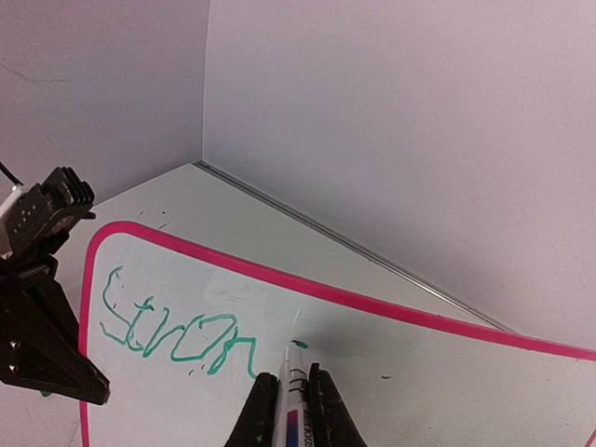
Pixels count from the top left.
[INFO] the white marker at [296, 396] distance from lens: 7cm.
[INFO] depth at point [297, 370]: 9cm.
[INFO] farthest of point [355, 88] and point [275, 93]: Point [275, 93].
